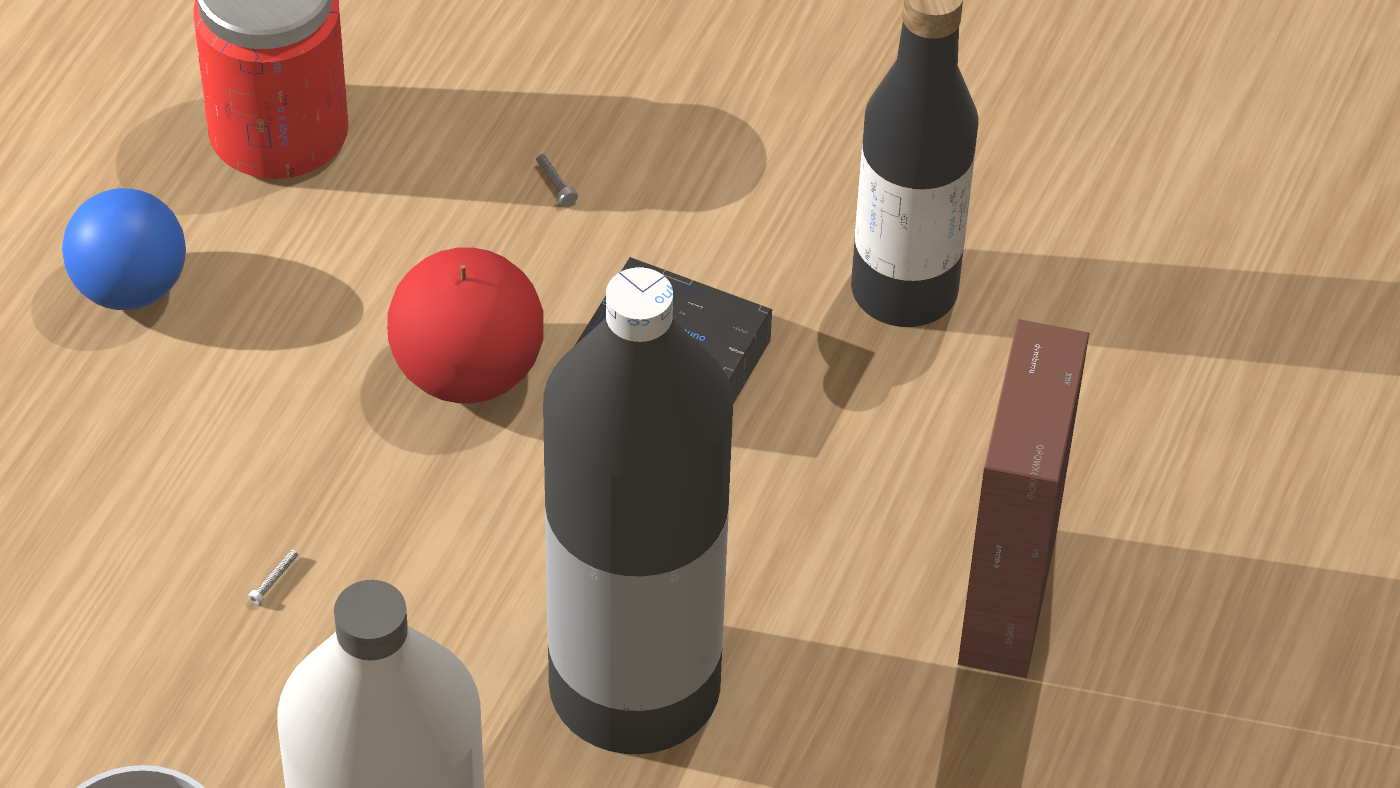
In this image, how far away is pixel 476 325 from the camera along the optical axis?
195.3 centimetres

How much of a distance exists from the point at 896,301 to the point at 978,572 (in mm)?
236

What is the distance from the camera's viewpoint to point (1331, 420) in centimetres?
201.5

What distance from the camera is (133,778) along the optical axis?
176.3cm

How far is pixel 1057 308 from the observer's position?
6.756 feet

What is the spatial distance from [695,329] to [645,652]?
262mm

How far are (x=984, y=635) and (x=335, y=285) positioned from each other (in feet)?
1.404

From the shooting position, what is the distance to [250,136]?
2.072 meters

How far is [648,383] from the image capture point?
1.672m

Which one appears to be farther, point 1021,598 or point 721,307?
point 721,307

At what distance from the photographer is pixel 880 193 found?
1973mm

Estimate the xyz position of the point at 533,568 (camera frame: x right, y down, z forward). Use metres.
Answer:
(-0.087, 0.091, 1.943)

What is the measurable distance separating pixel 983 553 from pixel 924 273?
23.3cm

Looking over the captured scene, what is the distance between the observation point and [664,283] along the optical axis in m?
1.660

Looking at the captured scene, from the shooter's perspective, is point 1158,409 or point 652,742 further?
point 1158,409

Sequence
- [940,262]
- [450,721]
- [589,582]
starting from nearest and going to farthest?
[450,721], [589,582], [940,262]

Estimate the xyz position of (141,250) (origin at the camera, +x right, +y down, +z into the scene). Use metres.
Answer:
(-0.300, -0.077, 1.998)
